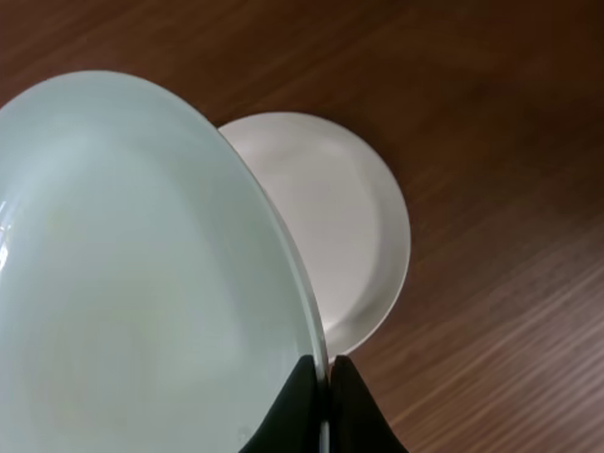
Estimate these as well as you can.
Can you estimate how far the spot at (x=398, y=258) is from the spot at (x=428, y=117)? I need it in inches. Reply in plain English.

I get 4.5 inches.

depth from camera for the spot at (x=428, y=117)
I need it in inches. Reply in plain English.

Looks like 12.3 inches.

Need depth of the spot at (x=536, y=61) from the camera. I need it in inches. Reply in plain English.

I'd estimate 12.2 inches.

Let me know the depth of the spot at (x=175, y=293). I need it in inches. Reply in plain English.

It's about 5.5 inches away.

